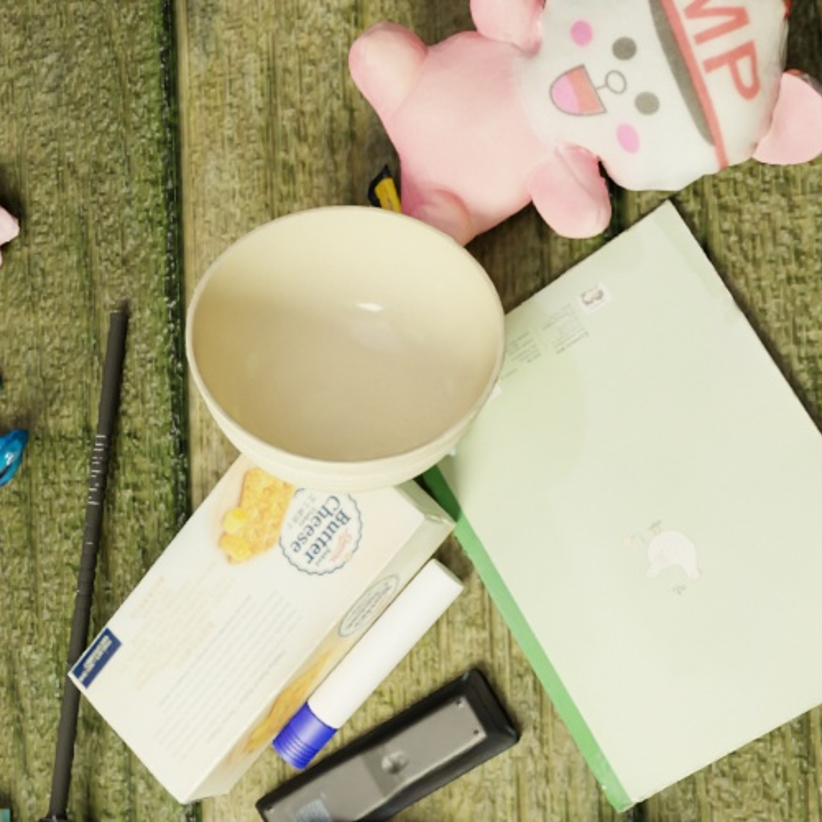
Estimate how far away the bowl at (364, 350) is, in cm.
73.7
